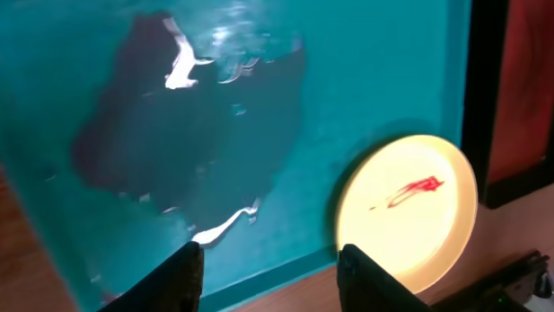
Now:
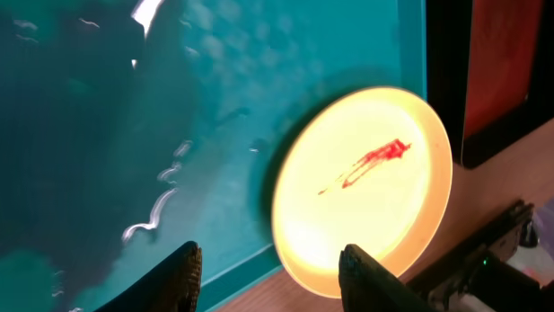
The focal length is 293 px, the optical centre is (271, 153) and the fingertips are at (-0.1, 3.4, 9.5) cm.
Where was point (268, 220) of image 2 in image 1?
[332, 223]
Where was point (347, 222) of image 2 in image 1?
[389, 237]
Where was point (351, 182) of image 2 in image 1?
[394, 205]
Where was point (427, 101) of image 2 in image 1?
[460, 148]
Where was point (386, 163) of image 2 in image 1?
[423, 193]
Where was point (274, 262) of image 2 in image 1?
[330, 258]
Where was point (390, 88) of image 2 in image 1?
[432, 136]
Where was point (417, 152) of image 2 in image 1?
[448, 189]
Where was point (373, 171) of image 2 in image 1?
[413, 198]
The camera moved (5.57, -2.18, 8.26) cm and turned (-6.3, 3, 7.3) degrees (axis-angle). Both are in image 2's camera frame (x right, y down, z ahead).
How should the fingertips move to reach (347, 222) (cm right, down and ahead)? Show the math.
In image 1: (389, 237)
Lens distortion: small
With the camera's turn undone = (389, 237) rotated by (6.3, -3, -7.3) degrees = (376, 188)
Parallax in y = 188 − 222 = -34 px
Pixels from centre = 188 − 153 = 35 px
Depth = (focal length × move down − pixels from centre × move ahead) / parallax = (293 × (-2.18) − 35 × 8.26) / (-34) = (-638.74 − 289.1) / (-34) = -927.84 / (-34) = 27.3 cm
Right of the camera = (x − centre x) × depth / focal length = (347 − 271) × 27.3 / 293 = 7.1 cm
Down from the camera = (y − centre y) × depth / focal length = (222 − 153) × 27.3 / 293 = 6.4 cm
Offset = (right, down, depth) − fingertips = (7.1, 6.4, 27.3) − (-0.1, 3.4, 9.5) = (7.2, 3.0, 17.8) cm
Would closing now pinch that exact spot? no
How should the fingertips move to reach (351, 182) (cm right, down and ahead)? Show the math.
In image 1: (394, 205)
Lens distortion: small
With the camera's turn undone = (394, 205) rotated by (6.3, -3, -7.3) degrees = (379, 157)
Parallax in x = 379 − 351 = 28 px
Pixels from centre = 379 − 271 = 108 px
Depth = (focal length × move right − pixels from centre × move ahead) / parallax = (293 × 5.57 − 108 × 8.26) / 28 = (1632.01 − 892.08) / 28 = 739.93 / 28 = 26.4 cm
Right of the camera = (x − centre x) × depth / focal length = (351 − 271) × 26.4 / 293 = 7.2 cm
Down from the camera = (y − centre y) × depth / focal length = (182 − 153) × 26.4 / 293 = 2.6 cm
Offset = (right, down, depth) − fingertips = (7.2, 2.6, 26.4) − (-0.1, 3.4, 9.5) = (7.3, -0.8, 16.9) cm
Would closing now pinch that exact spot? no
